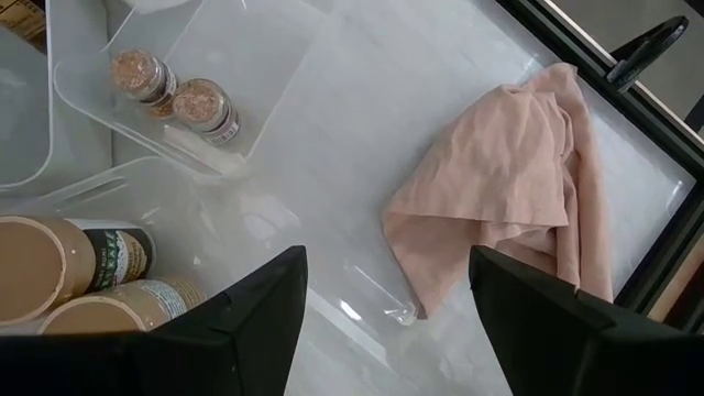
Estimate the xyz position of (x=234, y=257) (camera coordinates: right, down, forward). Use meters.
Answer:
(-0.108, 0.051, 0.310)

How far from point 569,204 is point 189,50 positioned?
1.180ft

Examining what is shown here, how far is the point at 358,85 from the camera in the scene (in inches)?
13.18

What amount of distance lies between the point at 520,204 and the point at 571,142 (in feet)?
0.296

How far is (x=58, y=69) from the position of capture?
0.227 meters

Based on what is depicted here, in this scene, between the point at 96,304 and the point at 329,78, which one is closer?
the point at 96,304

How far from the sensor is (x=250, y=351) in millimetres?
65

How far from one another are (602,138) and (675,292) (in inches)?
6.45

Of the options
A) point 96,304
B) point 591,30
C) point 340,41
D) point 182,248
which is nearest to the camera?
point 96,304

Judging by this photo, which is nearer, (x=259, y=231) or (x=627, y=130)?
(x=259, y=231)

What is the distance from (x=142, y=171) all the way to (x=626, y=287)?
460 millimetres

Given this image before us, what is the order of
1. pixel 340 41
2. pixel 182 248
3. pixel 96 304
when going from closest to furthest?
pixel 96 304 → pixel 182 248 → pixel 340 41

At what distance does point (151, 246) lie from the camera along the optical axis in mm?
283

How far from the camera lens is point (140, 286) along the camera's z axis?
0.725ft

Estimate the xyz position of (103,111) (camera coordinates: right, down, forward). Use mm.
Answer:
(-196, -67, 271)

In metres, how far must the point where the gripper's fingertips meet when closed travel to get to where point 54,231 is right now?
0.192

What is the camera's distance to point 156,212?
0.999ft

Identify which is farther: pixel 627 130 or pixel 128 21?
pixel 627 130

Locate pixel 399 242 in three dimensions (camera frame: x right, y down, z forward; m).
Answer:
(0.036, 0.038, 0.312)

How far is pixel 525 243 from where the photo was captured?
318 mm

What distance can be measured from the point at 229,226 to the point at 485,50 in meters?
0.296

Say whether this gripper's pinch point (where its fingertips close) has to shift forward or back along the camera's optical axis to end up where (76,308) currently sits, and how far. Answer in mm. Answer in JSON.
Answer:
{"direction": "forward", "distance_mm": 76}

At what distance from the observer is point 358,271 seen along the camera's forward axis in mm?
320

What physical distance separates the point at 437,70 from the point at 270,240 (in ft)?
0.734

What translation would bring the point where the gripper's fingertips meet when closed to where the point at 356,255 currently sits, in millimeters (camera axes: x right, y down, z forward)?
(-12, 32, 212)

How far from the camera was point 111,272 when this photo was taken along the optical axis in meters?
0.225

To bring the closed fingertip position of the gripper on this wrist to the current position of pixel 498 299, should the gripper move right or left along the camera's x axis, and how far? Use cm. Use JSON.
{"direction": "right", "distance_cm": 2.4}
